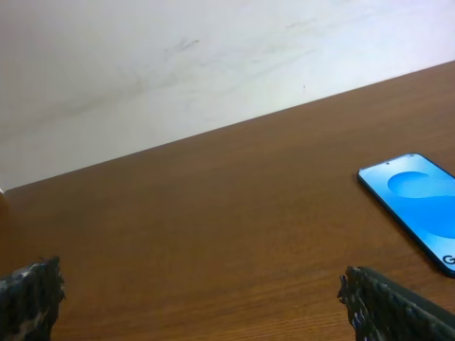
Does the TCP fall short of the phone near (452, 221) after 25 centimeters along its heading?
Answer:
no
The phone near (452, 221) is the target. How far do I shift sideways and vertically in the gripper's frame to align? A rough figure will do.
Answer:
Move the gripper 22 centimeters to the right and 9 centimeters down.
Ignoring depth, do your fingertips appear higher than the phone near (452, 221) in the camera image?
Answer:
No.
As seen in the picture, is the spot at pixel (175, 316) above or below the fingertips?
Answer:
In the picture, the spot at pixel (175, 316) is below the fingertips.
